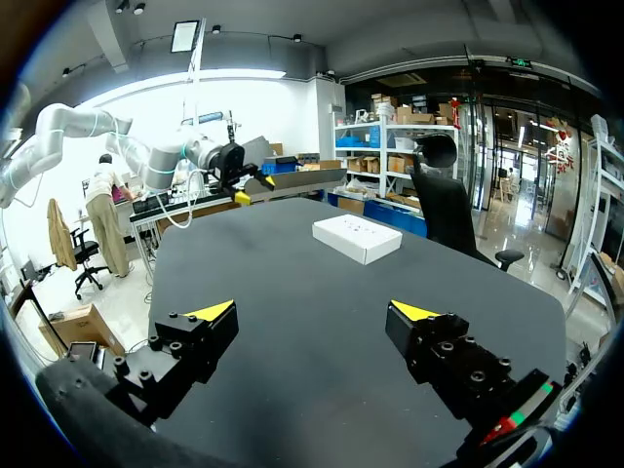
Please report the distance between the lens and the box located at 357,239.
0.465 meters.
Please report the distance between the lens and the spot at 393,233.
0.489 meters.
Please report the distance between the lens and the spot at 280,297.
0.337 meters.
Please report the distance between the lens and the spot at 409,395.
0.156 meters.
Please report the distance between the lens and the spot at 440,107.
1.856 meters.
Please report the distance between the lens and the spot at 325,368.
0.207 meters.
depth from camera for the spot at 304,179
2.305 meters.
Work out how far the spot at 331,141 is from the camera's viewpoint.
3.714 meters.
